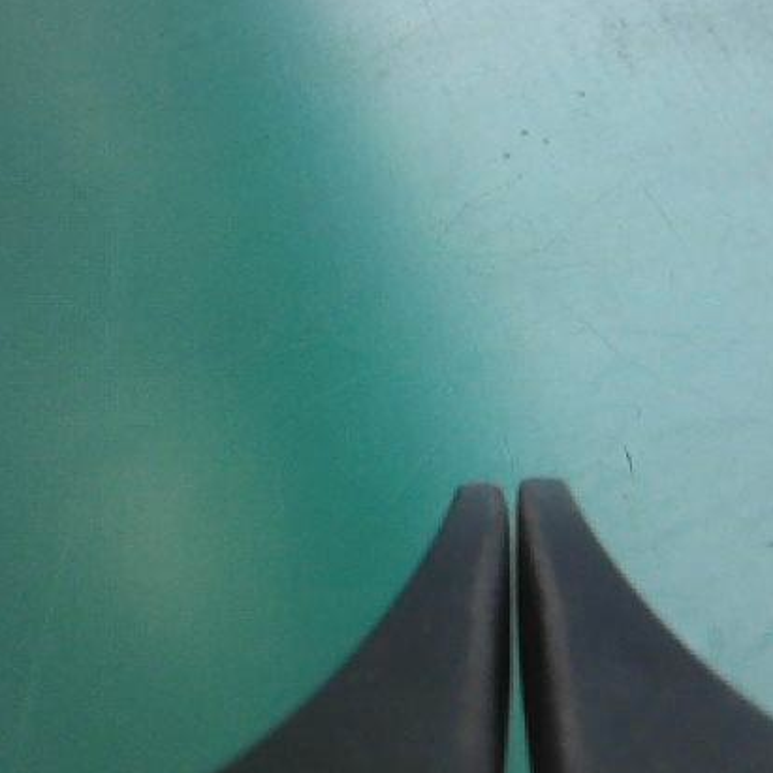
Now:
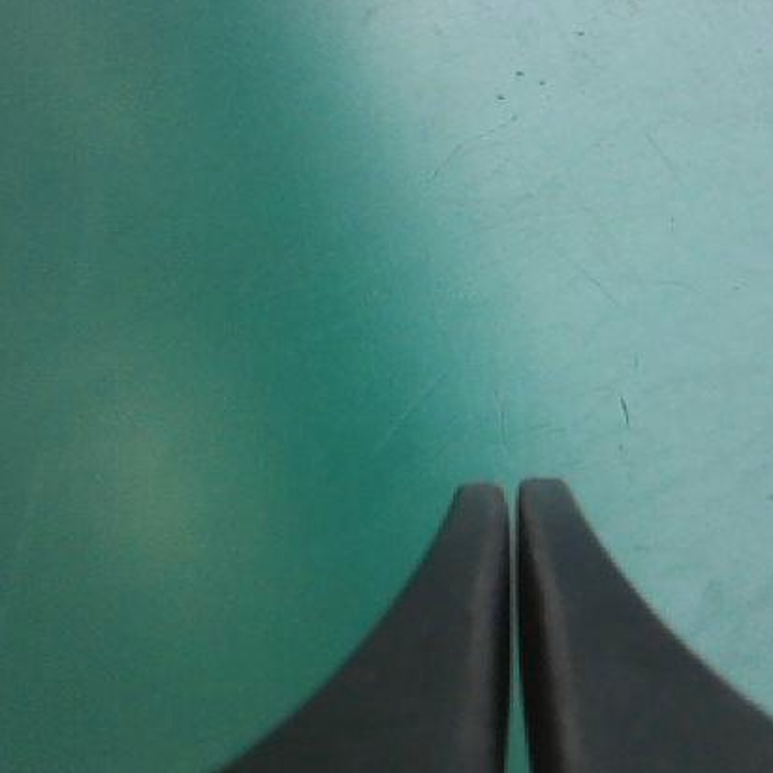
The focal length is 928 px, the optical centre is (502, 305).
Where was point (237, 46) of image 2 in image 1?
[253, 104]
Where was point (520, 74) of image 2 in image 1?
[524, 132]
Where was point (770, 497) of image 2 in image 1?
[768, 544]
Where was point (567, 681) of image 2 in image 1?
on the gripper
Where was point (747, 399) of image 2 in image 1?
[746, 448]
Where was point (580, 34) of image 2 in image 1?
[581, 94]
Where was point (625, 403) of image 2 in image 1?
[629, 452]
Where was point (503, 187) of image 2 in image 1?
[509, 242]
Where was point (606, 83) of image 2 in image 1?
[607, 142]
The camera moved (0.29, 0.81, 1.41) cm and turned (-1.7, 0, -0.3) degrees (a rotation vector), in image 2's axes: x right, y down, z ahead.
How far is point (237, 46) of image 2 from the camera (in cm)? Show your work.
Same point in image 1: (253, 104)
Lens distortion: small
Without the rotation = (253, 104) rotated by (1.7, 0, 0.3) degrees = (252, 74)
Disparity in y = 74 - 46 = 28 px
Pixels from centre = 74 - 305 = -231 px
Depth = (focal length * move down - pixels from centre * move ahead) / disparity = (928 * 0.81 - (-231) * 1.41) / 28 = (751.68 - (-325.71)) / 28 = 1077.39 / 28 = 38.5 cm
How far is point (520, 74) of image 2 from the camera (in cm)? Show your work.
Same point in image 1: (524, 132)
Lens distortion: small
Without the rotation = (524, 132) rotated by (1.7, 0, 0.3) degrees = (525, 103)
Disparity in y = 103 - 74 = 29 px
Pixels from centre = 103 - 305 = -202 px
Depth = (focal length * move down - pixels from centre * move ahead) / disparity = (928 * 0.81 - (-202) * 1.41) / 29 = (751.68 - (-284.82)) / 29 = 1036.5 / 29 = 35.7 cm
